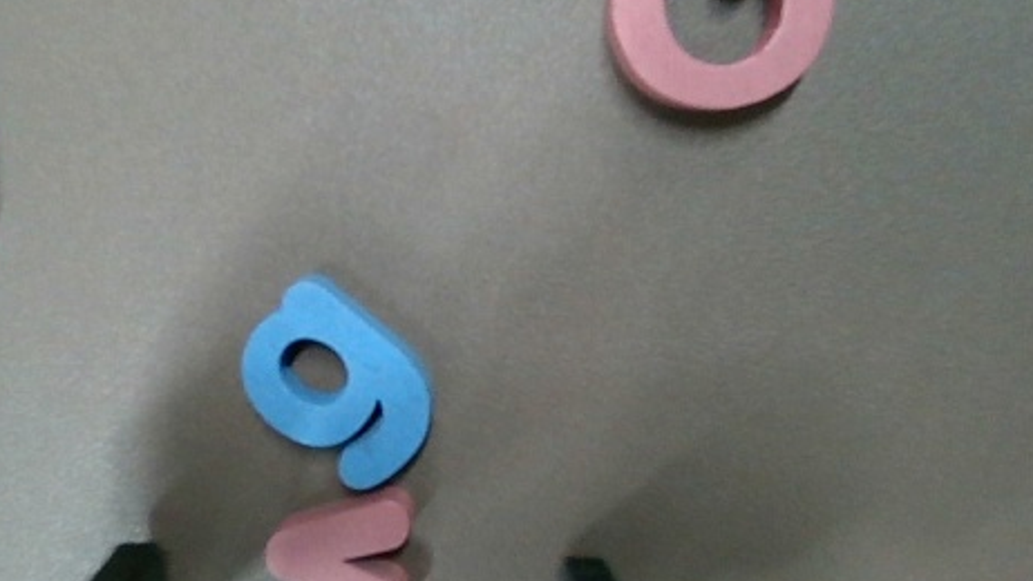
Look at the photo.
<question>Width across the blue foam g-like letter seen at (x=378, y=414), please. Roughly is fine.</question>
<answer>Roughly 33 mm</answer>
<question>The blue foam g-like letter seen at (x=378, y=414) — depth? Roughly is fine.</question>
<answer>Roughly 144 mm</answer>
